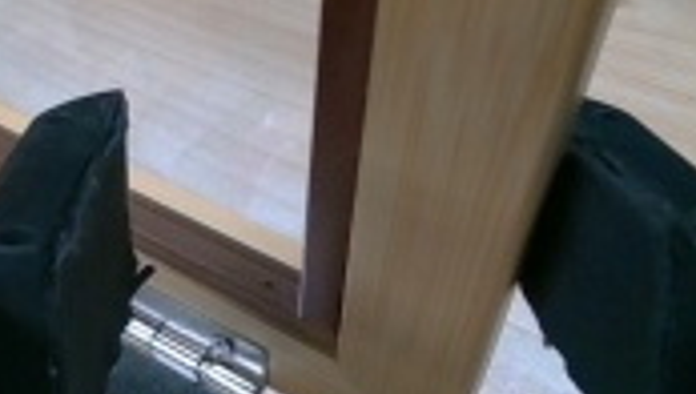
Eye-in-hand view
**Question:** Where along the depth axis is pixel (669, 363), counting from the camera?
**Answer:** Approx. 77 millimeters

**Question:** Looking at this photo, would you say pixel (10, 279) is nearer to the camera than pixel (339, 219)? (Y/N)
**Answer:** Y

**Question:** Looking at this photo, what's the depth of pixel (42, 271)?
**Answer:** Approx. 68 millimeters

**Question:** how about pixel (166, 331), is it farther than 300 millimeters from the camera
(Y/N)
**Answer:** N

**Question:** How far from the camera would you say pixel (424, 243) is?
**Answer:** Approx. 83 millimeters

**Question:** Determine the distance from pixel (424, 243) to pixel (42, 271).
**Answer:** Approx. 35 millimeters

